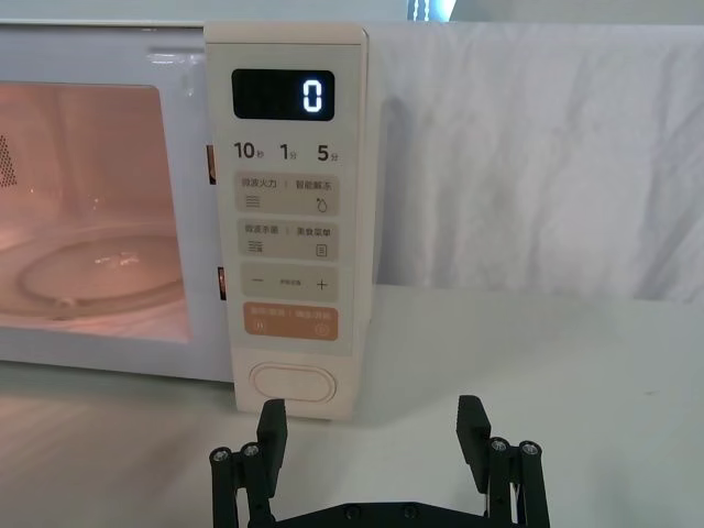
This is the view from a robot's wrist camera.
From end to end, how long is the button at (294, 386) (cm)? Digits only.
5.8

